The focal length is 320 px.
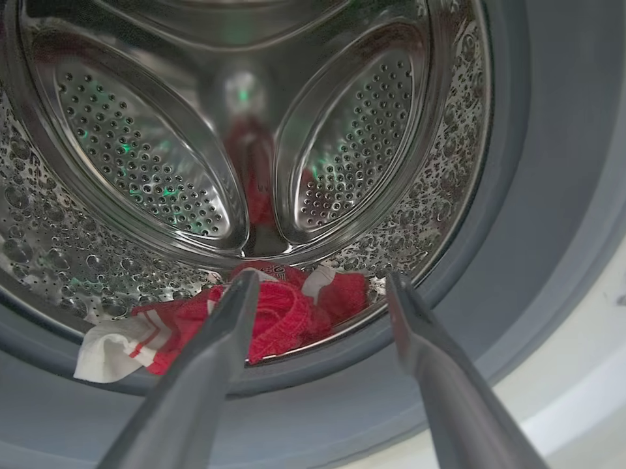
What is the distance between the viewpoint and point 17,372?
0.597ft

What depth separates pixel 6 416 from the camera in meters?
0.161

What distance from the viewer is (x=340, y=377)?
18.2 centimetres

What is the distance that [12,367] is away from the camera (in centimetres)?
18.2

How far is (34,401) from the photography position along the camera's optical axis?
0.176 m

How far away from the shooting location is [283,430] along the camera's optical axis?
0.558 ft

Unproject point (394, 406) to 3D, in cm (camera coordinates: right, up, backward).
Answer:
(4.1, -8.6, -15.2)

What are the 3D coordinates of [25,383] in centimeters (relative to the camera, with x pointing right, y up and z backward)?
(-16.7, -8.7, -18.0)

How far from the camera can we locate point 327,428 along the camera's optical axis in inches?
6.36

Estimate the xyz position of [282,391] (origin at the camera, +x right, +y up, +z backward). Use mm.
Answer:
(-19, -98, -193)

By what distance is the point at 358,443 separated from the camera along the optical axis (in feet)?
0.509

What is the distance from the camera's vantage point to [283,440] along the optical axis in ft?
0.545
